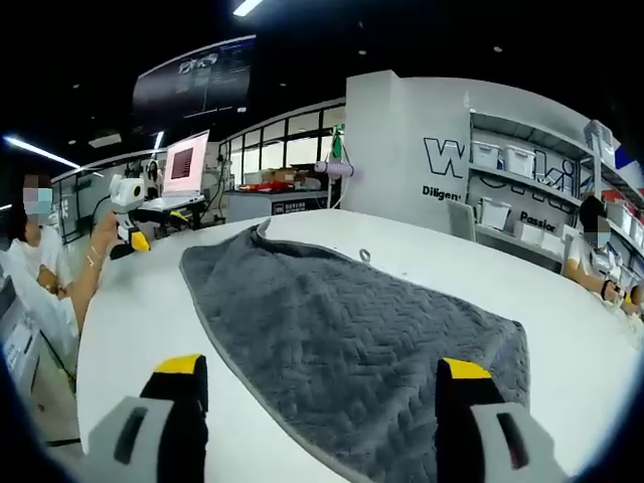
The camera depth at the spot at <260, 145> is 4.6 meters.
Of the two, the spot at <400, 88> and the spot at <277, 125>, the one nearest the camera is the spot at <400, 88>.
Measured from the camera, the spot at <476, 113> is 1.2 meters away.
From the look of it, the spot at <255, 200> is 2.4 meters from the camera.
From where the picture was taken, the spot at <381, 118> is about 2.2 meters away.
The distance from the camera to the spot at <372, 190> is 2.7 meters.
The distance from the spot at <372, 190> to the spot at <400, 88> is 1.5 meters.
